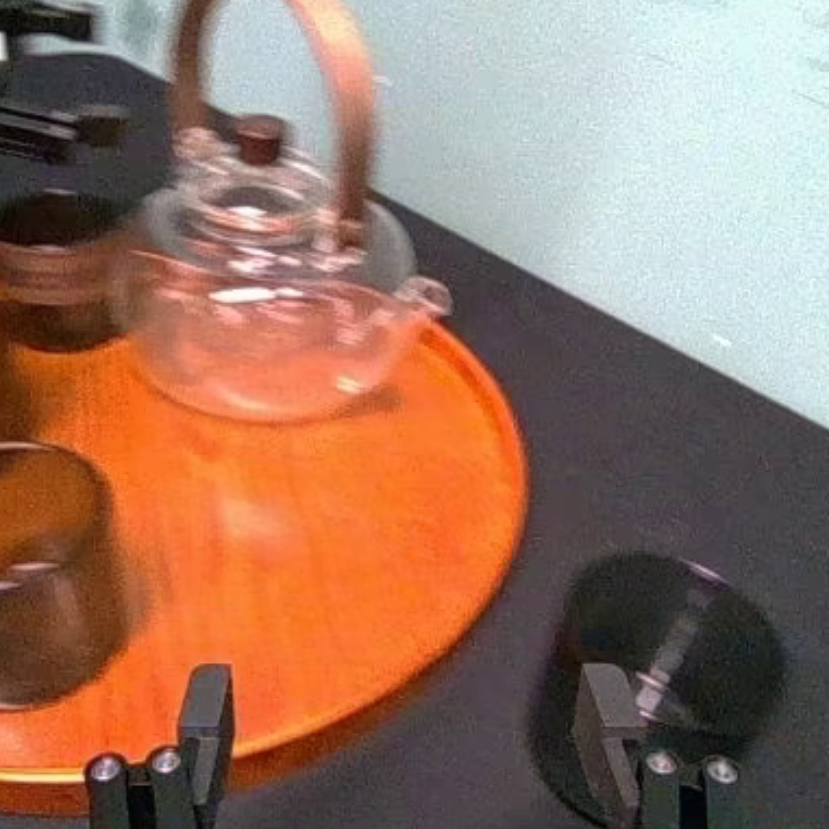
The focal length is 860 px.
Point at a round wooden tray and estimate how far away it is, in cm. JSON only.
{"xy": [320, 555], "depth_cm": 33.5}
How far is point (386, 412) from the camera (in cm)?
41.3
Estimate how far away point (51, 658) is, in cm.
26.1
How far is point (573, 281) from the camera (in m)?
0.539
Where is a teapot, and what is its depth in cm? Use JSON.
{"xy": [273, 299], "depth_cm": 36.4}
